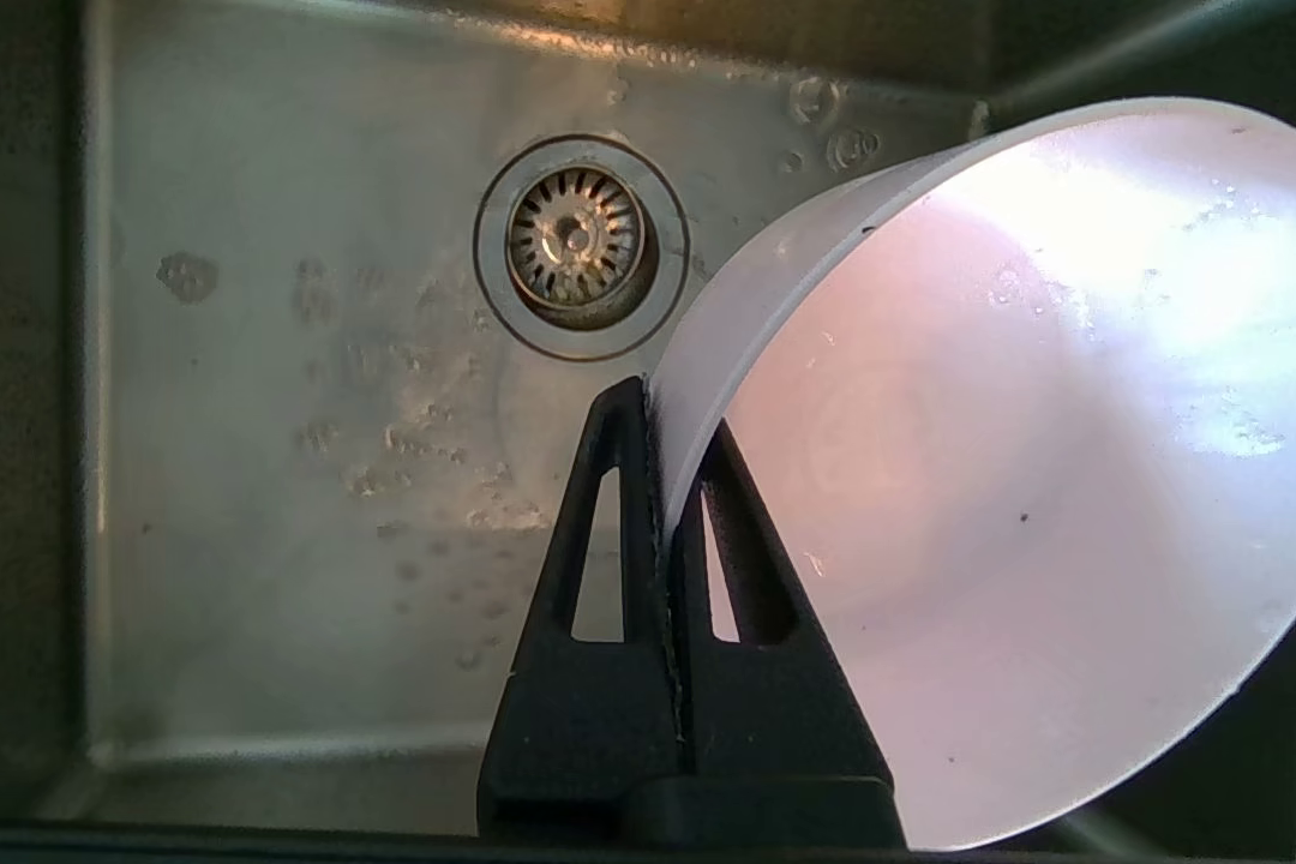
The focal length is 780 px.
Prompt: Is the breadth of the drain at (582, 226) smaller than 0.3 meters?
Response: yep

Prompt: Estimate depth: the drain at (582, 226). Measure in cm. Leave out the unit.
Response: 40.6

